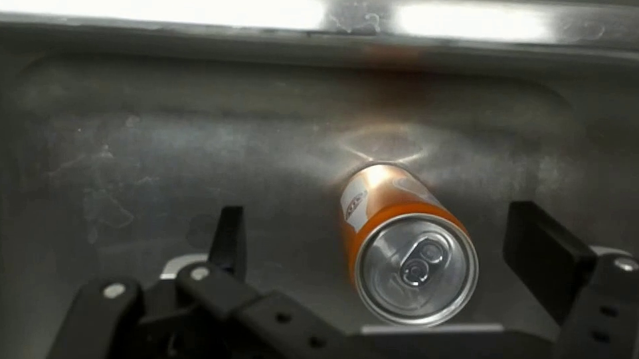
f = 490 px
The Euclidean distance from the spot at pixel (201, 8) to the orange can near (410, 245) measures 13.6 centimetres.
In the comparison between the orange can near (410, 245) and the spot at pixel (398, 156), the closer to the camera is the orange can near (410, 245).
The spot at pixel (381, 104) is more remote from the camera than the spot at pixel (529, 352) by 20.5 centimetres.
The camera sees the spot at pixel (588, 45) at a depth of 18.9 centimetres.
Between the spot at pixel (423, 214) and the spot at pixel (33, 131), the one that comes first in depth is the spot at pixel (423, 214).
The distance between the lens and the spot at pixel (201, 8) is 18.0 centimetres.
